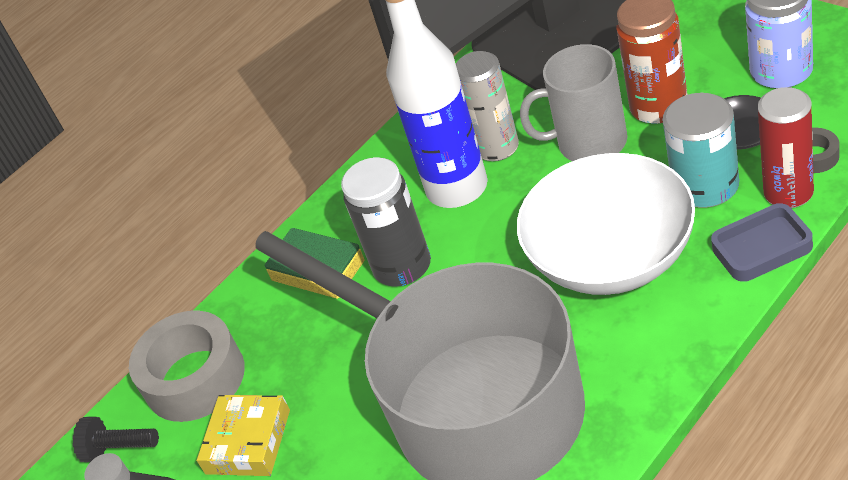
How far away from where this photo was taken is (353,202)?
1384mm

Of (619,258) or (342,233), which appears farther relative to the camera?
(342,233)

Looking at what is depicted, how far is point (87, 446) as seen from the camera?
54.20 inches

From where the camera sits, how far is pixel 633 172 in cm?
144.9

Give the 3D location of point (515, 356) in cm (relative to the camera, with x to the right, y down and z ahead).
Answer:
(9.5, 12.1, 136.5)

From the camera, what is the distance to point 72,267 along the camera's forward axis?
116.48 inches

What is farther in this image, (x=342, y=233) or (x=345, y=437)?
(x=342, y=233)

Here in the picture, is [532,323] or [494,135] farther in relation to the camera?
[494,135]

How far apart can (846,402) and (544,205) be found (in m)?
1.051

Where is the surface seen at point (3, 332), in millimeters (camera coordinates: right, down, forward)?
(-918, 202, 2868)

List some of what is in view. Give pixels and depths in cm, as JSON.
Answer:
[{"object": "bowl", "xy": [606, 222], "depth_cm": 146.0}, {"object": "pot", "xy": [466, 366], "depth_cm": 137.1}]

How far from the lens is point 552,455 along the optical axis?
1256mm

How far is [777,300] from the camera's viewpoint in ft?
4.420

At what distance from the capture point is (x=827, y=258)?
247.9cm

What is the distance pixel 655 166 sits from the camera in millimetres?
1427

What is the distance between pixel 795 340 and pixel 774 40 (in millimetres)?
1008

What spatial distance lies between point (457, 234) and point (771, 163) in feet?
1.179

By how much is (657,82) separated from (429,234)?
12.36 inches
